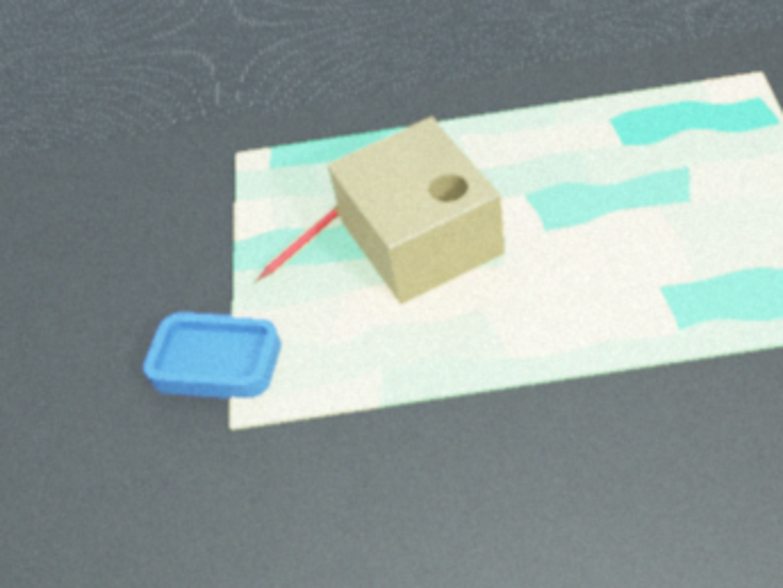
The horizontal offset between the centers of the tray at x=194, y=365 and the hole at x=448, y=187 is 18.5 centimetres.
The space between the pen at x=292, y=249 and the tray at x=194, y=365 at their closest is 3.8 centimetres.
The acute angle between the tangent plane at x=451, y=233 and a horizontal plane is 89 deg.
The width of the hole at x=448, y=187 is 2.7 centimetres.
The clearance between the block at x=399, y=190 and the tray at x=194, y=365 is 8.2 centimetres.
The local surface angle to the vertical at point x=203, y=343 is 88 deg.
